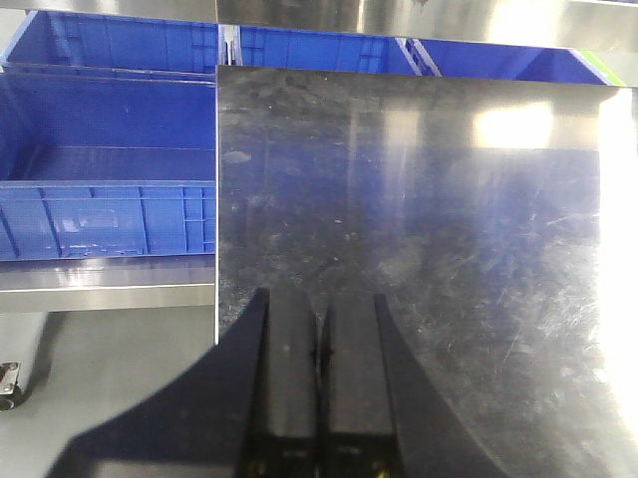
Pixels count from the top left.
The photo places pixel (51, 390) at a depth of 104 cm.
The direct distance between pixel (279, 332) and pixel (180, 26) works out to 125 cm.
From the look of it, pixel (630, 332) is 33 cm from the camera.
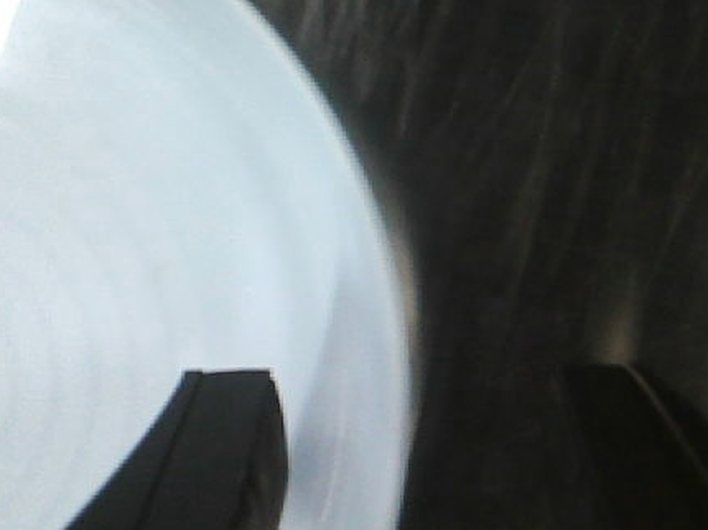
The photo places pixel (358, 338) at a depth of 14 cm.
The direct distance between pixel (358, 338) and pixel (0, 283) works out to 6 cm.
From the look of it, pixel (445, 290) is 15 cm from the camera.
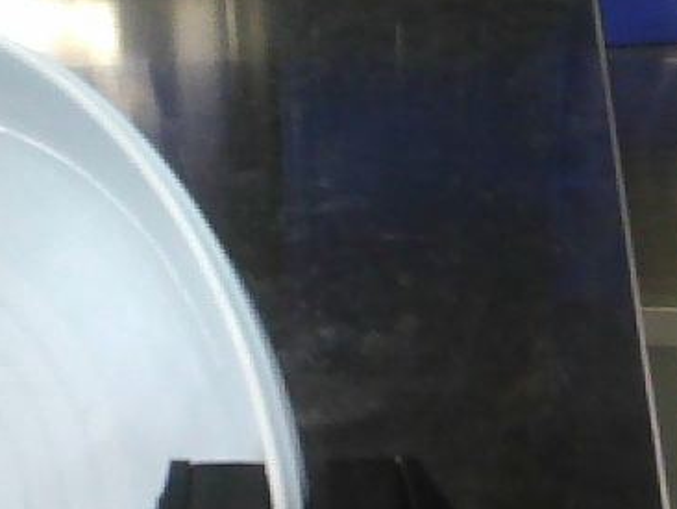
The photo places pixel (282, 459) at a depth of 10 cm.
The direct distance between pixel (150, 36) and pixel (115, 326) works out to 37 cm.
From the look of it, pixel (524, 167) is 40 cm from the camera.
